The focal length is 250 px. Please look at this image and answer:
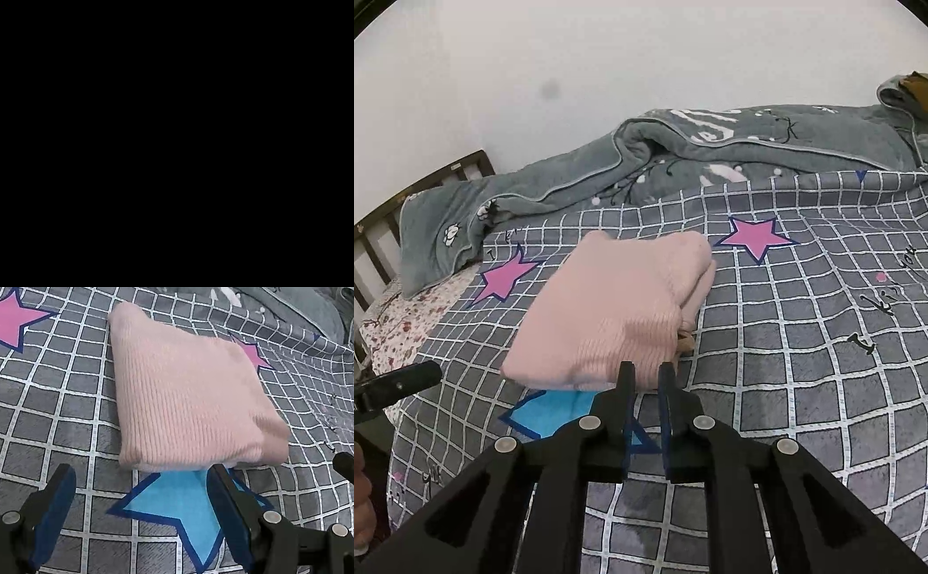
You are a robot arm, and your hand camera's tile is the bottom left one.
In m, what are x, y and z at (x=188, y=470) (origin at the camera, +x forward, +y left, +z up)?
(0.232, -0.011, -0.037)

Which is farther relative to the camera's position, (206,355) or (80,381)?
(206,355)

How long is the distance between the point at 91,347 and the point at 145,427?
189mm

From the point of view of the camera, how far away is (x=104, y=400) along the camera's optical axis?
0.272m

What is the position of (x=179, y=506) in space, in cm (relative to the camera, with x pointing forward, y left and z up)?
(22.8, -0.3, -7.2)

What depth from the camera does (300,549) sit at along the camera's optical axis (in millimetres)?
71

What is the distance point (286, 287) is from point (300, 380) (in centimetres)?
29.2

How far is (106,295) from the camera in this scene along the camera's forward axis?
409 millimetres

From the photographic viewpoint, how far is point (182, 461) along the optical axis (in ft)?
0.714

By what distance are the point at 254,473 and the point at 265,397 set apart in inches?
3.73

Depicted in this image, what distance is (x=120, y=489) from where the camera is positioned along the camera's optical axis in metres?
0.218

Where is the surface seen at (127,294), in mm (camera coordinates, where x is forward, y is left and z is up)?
(429, 92, 266)

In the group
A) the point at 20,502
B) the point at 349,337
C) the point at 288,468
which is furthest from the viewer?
the point at 349,337

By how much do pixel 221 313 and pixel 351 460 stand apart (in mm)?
421

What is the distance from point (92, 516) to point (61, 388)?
0.493 ft

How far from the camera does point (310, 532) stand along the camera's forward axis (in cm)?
7.7

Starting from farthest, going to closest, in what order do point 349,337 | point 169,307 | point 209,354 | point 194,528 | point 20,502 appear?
point 349,337 > point 169,307 > point 209,354 > point 194,528 > point 20,502

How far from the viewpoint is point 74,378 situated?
0.277m

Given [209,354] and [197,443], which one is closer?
[197,443]

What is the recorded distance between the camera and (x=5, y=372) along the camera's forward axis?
0.770ft

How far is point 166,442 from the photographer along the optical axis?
21.2cm

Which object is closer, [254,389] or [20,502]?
[20,502]

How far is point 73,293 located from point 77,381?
8.96 inches
